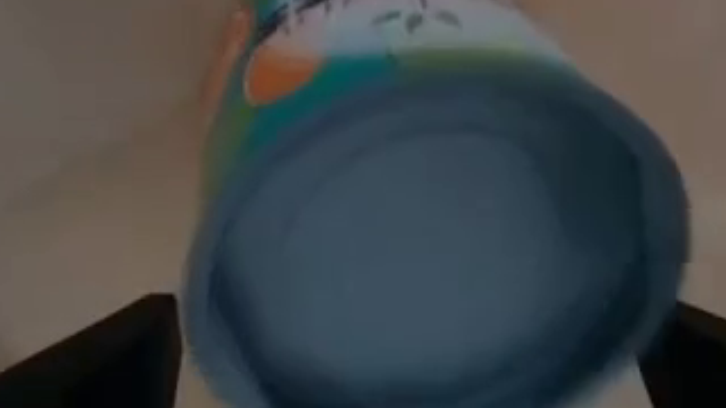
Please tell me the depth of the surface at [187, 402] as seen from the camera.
~20.7 centimeters.
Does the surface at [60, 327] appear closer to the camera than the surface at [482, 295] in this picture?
No.
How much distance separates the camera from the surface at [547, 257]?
~10.7 centimeters.
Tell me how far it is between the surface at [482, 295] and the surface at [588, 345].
~1.8 centimeters.
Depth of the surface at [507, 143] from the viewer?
~9.7 centimeters.
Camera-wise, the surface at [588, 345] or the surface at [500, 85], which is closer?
The surface at [500, 85].
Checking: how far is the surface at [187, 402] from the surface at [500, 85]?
~15.2 centimeters.
